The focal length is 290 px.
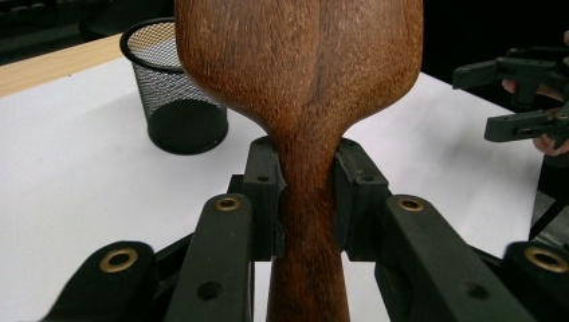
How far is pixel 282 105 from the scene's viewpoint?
8.7cm

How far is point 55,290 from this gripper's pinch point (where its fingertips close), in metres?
0.202

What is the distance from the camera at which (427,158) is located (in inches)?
13.38

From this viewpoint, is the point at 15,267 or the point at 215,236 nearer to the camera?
the point at 215,236

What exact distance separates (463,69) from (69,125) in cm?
41.4

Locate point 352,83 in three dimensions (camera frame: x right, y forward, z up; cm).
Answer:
(2.0, 8.5, 2.3)

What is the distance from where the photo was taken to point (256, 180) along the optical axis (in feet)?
0.254

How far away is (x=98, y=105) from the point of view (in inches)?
12.51

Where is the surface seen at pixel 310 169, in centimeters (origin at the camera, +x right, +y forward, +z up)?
(0.8, 8.7, -0.3)

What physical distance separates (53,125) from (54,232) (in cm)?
12.8

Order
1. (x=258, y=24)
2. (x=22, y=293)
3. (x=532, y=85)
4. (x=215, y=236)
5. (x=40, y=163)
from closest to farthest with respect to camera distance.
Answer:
(x=215, y=236) → (x=258, y=24) → (x=22, y=293) → (x=40, y=163) → (x=532, y=85)

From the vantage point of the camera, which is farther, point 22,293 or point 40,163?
point 40,163

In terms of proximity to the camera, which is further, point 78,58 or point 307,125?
point 78,58

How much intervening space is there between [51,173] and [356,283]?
0.275 metres

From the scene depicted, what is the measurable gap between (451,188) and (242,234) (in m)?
0.316

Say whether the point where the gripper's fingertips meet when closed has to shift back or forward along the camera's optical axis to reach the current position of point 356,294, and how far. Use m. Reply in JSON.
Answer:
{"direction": "forward", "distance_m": 0.111}

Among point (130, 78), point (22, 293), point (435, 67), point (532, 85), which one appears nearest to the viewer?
point (22, 293)

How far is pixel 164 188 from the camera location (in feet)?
0.852

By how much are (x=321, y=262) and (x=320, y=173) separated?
0.026m

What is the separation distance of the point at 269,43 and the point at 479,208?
31.2cm

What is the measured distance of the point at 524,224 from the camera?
0.968ft

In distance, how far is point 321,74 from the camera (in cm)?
8.5

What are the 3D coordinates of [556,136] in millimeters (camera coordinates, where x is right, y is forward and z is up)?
(221, 235, 20)

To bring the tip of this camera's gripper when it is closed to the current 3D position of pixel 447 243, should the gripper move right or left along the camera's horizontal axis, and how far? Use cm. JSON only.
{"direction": "right", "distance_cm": 2.4}

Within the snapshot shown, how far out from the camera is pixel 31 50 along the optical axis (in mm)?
1409

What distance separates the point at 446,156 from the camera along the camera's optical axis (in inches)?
13.67

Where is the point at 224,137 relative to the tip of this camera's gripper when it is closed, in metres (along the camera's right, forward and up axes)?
(-0.074, 0.200, 0.027)
